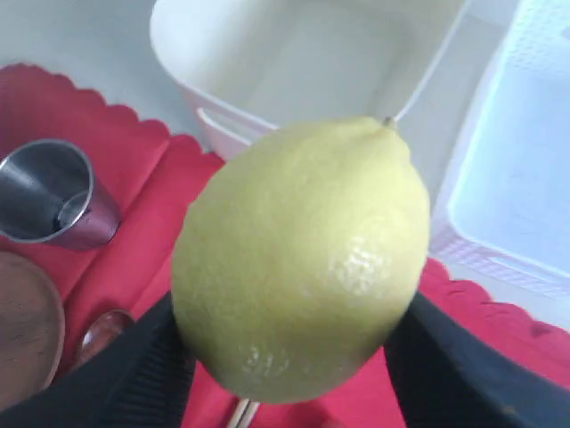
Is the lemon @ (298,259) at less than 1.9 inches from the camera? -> No.
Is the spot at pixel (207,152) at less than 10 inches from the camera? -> No.
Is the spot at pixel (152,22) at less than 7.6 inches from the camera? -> No.
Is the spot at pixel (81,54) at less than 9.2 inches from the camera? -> No.
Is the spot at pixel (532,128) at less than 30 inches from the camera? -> Yes.
